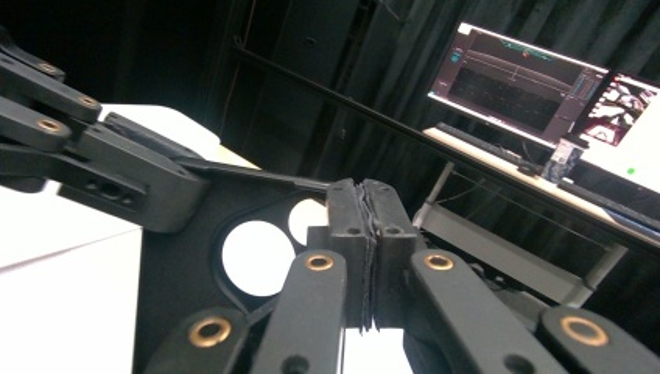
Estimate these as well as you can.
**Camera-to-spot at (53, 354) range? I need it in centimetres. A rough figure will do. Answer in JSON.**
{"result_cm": 21}

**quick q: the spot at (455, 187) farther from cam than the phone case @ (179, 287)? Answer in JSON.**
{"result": true}

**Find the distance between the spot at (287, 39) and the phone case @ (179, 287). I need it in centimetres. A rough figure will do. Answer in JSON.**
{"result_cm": 149}

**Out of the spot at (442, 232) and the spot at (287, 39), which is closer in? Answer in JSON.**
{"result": "spot at (287, 39)"}

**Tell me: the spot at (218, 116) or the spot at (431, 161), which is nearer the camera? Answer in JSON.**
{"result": "spot at (218, 116)"}

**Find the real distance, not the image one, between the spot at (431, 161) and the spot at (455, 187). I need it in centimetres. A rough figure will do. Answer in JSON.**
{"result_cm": 26}

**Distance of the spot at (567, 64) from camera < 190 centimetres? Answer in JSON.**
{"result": true}

